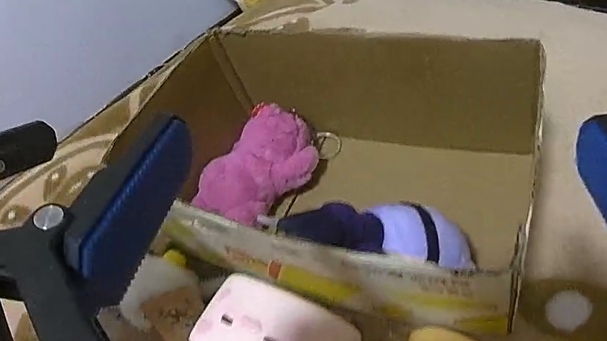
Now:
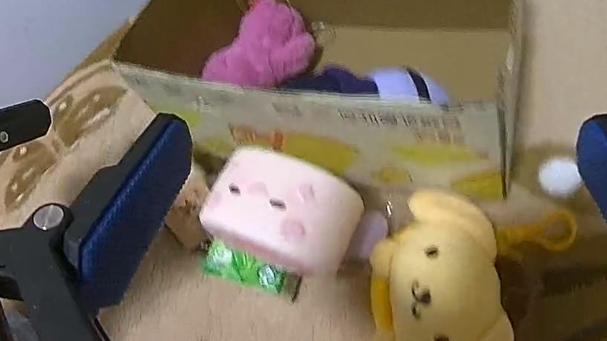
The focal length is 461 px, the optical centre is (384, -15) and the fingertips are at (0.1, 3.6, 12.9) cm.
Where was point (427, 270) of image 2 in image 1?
out of view
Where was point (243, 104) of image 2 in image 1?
[240, 236]
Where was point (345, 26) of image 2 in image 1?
[353, 138]
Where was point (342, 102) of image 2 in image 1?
[345, 256]
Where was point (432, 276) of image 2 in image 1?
out of view
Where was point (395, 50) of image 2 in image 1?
[405, 169]
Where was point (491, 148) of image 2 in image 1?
[501, 303]
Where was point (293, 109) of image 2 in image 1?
[292, 251]
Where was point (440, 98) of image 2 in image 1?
[450, 249]
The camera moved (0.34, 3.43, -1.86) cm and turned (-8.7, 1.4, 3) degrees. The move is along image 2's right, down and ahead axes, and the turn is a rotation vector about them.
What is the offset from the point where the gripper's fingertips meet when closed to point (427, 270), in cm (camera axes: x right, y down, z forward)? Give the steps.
In image 1: out of view, so can't triangulate
Estimated depth ≈ 18.6 cm
Right of the camera ≈ 2.0 cm
Down from the camera ≈ 13.4 cm
From the fingertips = (right, down, depth) - fingertips = (2.0, 13.4, 18.6) - (0.1, 3.6, 12.9) = (1.9, 9.8, 5.7) cm
Would the fingertips close on that exact spot? no
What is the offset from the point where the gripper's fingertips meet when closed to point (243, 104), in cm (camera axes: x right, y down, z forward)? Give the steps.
In image 1: (240, 236)
Lens distortion: too large to triangulate
Estimated depth ≈ 23.0 cm
Right of the camera ≈ -7.4 cm
Down from the camera ≈ 6.3 cm
From the fingertips = (right, down, depth) - fingertips = (-7.4, 6.3, 23.0) - (0.1, 3.6, 12.9) = (-7.5, 2.7, 10.1) cm
Would the fingertips close on that exact spot? no
